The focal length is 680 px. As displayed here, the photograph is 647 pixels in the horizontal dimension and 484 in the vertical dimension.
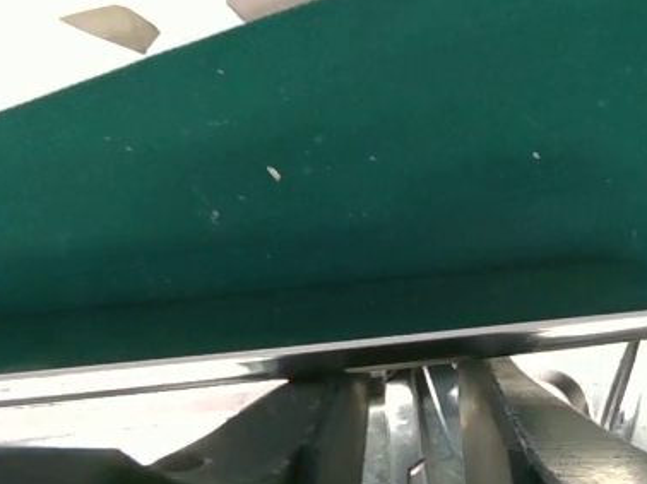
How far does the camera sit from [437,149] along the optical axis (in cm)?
13.7

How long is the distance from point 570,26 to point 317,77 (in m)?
0.051

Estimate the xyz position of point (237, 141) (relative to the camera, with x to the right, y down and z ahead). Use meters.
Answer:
(-0.017, -0.020, 0.141)

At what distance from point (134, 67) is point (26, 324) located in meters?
0.058

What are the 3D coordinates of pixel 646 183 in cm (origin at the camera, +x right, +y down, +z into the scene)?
(6.8, -1.2, 13.4)

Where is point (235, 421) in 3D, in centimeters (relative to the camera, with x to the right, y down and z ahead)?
(-1.2, 2.4, 9.3)

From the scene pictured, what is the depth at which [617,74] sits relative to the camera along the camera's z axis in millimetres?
128

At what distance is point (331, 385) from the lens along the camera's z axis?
104 mm

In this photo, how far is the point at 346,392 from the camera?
0.346 ft

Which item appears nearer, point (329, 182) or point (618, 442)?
point (618, 442)

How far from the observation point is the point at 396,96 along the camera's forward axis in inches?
5.30

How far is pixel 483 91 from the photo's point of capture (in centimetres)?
13.2

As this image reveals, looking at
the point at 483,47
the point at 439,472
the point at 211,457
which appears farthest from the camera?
the point at 439,472

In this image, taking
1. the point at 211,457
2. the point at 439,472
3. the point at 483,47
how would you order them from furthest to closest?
1. the point at 439,472
2. the point at 483,47
3. the point at 211,457

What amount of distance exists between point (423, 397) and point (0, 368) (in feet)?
0.265

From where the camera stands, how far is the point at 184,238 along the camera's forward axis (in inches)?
5.84

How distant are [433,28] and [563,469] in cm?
9.1

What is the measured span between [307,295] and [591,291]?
0.058 metres

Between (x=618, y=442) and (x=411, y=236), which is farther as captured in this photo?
(x=411, y=236)

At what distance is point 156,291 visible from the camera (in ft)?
0.501

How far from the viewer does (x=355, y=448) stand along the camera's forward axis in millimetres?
117

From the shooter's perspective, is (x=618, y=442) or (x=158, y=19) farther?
(x=158, y=19)
